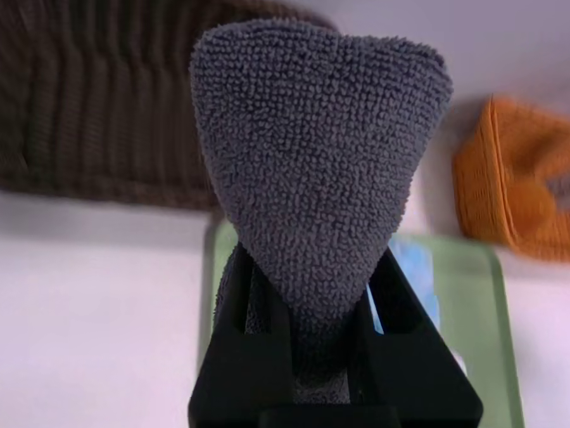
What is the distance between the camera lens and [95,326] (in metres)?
0.33

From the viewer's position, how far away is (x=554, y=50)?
448 mm

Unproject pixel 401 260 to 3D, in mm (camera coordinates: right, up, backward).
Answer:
(95, -38, -336)

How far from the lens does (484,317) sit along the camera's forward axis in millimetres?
518

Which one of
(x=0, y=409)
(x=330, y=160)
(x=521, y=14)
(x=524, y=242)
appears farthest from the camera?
(x=524, y=242)

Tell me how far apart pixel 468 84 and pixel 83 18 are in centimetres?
42.1

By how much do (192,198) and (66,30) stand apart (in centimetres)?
20.3

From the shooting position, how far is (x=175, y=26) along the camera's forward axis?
1.169 feet

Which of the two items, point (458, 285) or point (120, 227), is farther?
point (458, 285)

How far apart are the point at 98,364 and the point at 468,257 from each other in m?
0.44

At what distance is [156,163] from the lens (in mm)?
376

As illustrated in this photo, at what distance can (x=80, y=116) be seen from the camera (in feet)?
1.16

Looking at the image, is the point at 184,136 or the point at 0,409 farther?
the point at 184,136

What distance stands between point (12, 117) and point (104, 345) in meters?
0.20

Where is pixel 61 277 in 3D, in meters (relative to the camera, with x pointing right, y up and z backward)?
(-0.183, -0.052, -0.325)

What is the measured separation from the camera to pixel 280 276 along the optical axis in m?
0.09

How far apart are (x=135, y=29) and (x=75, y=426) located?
0.33 metres

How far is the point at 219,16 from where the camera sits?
1.156 feet

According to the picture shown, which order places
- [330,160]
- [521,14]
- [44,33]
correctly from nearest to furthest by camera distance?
[330,160] < [44,33] < [521,14]

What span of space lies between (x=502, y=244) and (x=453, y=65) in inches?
8.25

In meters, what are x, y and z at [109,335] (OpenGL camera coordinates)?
(-0.145, -0.100, -0.330)

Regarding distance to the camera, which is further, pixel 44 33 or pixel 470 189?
pixel 470 189

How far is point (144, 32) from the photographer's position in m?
0.36
